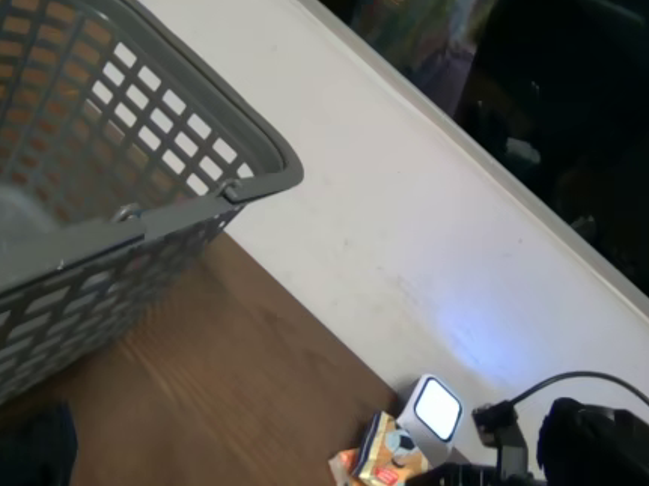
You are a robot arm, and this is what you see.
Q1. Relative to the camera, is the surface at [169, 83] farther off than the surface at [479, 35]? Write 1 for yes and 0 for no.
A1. 0

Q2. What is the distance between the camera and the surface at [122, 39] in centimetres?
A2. 47.2 centimeters

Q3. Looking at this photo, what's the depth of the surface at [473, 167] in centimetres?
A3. 72.4 centimeters

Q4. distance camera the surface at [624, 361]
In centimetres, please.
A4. 72.9 centimeters

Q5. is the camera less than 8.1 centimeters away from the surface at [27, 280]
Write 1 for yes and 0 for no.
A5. 0

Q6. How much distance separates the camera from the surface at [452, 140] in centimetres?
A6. 72.5 centimeters

